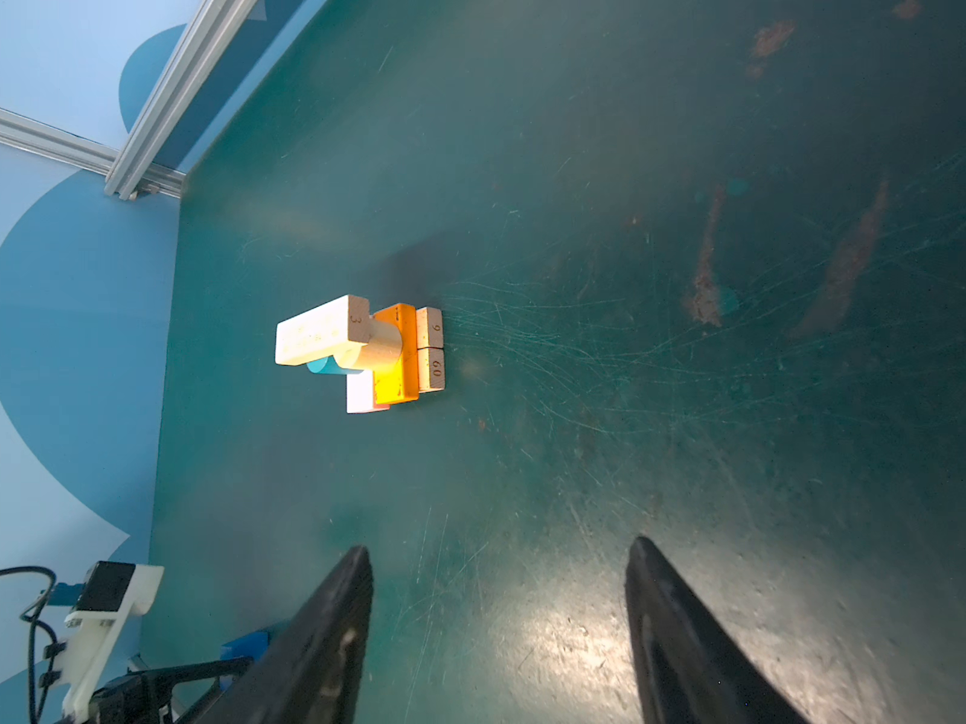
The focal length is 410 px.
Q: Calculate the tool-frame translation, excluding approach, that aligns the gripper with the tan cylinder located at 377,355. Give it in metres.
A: The gripper should go 0.063 m to the left and 0.032 m down.
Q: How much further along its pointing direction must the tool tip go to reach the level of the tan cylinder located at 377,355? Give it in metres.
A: Roughly 0.147 m ahead of the tips.
